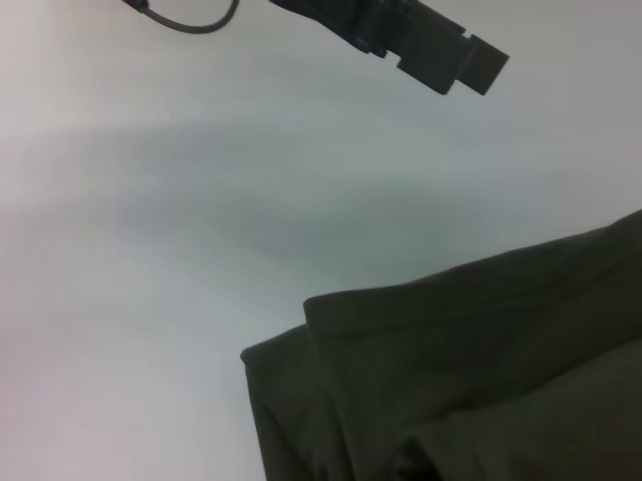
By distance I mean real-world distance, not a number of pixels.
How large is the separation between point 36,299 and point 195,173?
4.69 inches

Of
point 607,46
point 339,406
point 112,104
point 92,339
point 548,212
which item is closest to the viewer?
point 339,406

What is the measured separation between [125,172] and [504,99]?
271 millimetres

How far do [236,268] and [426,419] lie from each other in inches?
5.20

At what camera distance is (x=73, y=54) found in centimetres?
47.1

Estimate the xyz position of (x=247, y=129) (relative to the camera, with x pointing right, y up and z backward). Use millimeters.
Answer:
(-54, 77, -412)

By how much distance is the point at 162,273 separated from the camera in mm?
319

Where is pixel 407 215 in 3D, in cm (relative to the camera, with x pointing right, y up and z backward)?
(4.8, 1.6, -35.7)

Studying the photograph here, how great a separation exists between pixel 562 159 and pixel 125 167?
279mm

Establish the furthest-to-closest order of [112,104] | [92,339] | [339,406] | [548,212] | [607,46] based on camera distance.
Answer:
[607,46]
[112,104]
[548,212]
[92,339]
[339,406]

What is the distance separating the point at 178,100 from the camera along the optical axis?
1.422ft

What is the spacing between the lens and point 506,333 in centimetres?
27.0

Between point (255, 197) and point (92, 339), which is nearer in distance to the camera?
point (92, 339)

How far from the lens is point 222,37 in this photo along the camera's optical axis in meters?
0.501

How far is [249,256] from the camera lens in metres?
0.330

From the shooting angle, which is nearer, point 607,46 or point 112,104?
point 112,104

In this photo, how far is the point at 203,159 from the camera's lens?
1.270ft

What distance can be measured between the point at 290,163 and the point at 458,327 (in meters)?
0.168

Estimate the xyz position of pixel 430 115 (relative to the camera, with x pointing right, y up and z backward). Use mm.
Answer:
(74, 90, -432)

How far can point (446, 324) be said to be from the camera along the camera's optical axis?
0.272 metres

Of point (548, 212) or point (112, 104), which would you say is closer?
point (548, 212)

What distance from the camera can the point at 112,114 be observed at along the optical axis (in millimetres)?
417

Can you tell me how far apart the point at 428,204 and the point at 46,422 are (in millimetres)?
230
